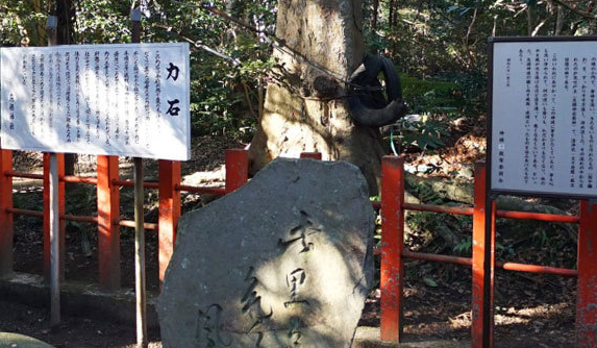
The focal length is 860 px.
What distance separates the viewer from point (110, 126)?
5293 mm

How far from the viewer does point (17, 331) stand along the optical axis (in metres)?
5.70

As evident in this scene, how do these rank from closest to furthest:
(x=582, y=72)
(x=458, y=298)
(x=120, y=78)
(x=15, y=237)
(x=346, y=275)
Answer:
1. (x=346, y=275)
2. (x=582, y=72)
3. (x=120, y=78)
4. (x=458, y=298)
5. (x=15, y=237)

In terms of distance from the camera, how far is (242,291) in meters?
3.17

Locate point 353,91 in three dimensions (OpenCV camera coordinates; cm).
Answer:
(41, -62, 661)

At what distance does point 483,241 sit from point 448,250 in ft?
8.14

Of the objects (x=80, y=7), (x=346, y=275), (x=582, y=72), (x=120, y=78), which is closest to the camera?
(x=346, y=275)

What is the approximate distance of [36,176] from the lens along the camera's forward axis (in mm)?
6199

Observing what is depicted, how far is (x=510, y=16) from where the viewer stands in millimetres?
13629

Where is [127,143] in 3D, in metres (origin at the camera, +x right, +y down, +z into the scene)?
(-1.04, -0.19, 5.22)

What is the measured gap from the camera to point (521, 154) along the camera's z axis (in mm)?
4246

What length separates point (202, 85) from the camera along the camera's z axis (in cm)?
1203

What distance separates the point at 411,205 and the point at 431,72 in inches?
508

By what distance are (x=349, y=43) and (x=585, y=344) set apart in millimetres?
2942

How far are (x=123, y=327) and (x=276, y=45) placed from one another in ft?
8.12

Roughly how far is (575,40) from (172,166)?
8.52 feet

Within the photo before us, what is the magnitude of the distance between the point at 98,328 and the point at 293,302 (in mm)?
3006

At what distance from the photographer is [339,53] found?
6.57 m

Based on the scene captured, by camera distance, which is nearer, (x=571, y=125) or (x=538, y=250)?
(x=571, y=125)

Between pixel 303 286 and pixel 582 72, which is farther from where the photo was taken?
pixel 582 72

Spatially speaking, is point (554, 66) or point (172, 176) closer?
point (554, 66)

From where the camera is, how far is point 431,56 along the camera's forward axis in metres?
18.3

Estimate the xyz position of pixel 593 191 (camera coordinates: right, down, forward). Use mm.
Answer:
(1343, 85, 4105)
